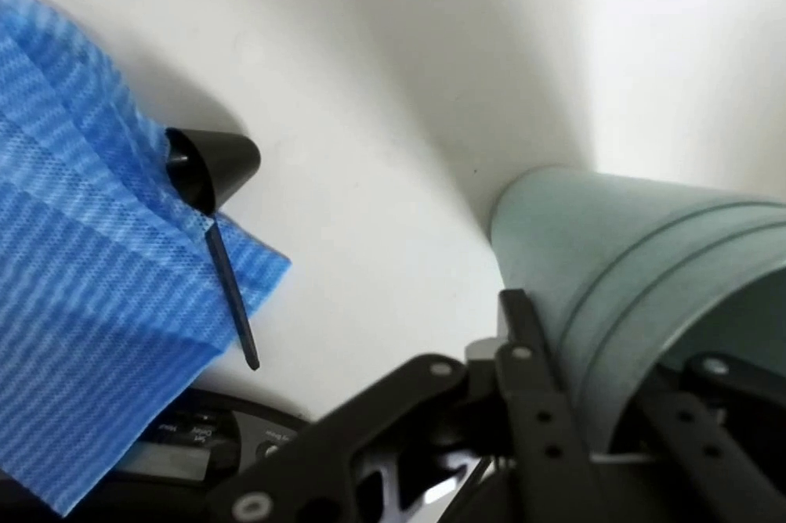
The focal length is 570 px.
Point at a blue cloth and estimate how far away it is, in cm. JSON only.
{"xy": [81, 322], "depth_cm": 24.9}
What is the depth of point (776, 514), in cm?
7.3
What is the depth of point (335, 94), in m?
0.234
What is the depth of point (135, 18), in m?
0.215
